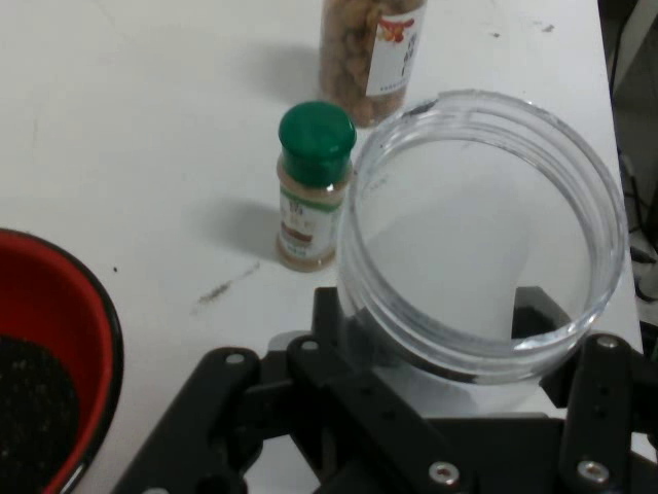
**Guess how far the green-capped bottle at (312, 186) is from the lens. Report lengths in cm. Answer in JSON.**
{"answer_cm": 29.3}

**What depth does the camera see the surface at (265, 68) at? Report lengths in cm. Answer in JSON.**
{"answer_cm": 45.0}

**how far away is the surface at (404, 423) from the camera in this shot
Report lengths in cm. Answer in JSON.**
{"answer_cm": 10.6}

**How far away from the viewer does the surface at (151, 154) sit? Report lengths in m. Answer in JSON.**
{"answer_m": 0.397}

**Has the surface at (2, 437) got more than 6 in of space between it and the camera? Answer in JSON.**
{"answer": true}

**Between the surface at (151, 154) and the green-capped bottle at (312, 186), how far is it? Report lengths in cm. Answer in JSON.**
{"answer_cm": 15.1}

